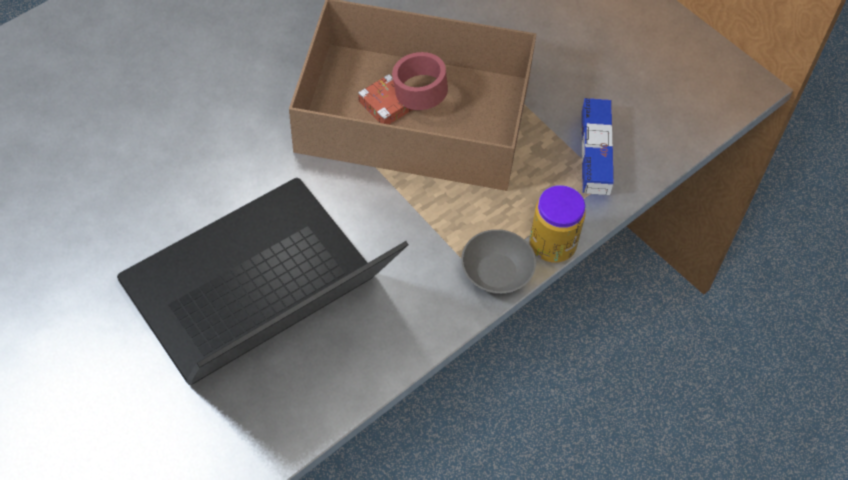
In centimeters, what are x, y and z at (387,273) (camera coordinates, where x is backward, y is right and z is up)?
(-192.5, -6.0, -5.5)

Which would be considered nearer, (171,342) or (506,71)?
(171,342)

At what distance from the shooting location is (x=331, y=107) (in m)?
2.10

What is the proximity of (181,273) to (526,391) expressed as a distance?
3.308ft

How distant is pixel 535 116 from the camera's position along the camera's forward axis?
2112mm

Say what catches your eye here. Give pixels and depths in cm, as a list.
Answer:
- jar [557,224]: 185.0 cm

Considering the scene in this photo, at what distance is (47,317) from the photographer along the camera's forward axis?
1.86 m

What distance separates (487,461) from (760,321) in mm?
745

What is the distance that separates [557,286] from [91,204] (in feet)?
3.96

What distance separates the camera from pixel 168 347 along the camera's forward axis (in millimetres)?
1825

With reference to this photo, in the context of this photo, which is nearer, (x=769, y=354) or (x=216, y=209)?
(x=216, y=209)

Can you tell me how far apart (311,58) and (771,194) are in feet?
4.67

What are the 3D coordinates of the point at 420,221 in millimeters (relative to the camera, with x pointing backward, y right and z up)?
(-1982, -6, 31)

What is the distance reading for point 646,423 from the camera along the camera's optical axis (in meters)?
2.60

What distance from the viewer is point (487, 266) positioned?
193.2 centimetres

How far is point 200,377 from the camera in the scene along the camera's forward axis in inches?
70.03

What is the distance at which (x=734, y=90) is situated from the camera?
2.16 m
